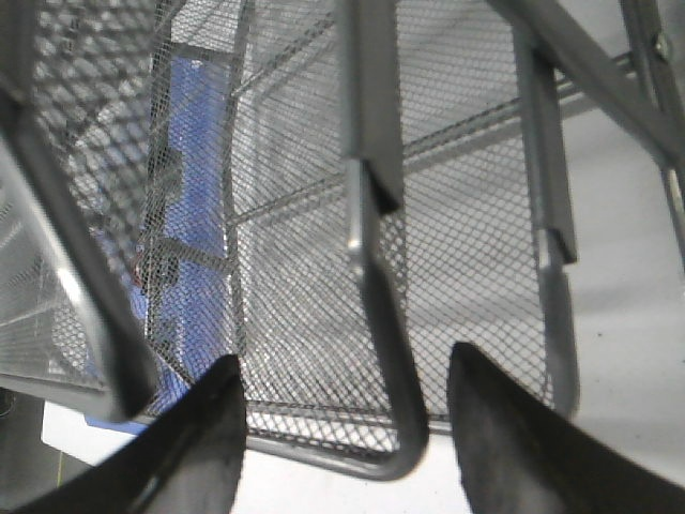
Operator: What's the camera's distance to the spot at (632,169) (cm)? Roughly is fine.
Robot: The depth of the spot at (632,169) is 18 centimetres.
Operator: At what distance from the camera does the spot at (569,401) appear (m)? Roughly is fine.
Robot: The distance from the camera to the spot at (569,401) is 0.14 metres.
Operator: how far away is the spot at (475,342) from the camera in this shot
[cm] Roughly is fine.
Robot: Along the camera's viewing axis, the spot at (475,342) is 22 centimetres out.
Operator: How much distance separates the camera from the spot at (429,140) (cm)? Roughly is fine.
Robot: In this image, the depth of the spot at (429,140) is roughly 24 centimetres.
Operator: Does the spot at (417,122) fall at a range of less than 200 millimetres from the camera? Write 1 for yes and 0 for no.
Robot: 0
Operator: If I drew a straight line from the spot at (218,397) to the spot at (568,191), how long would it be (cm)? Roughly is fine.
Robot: The spot at (568,191) lies at a distance from the spot at (218,397) of about 9 centimetres.
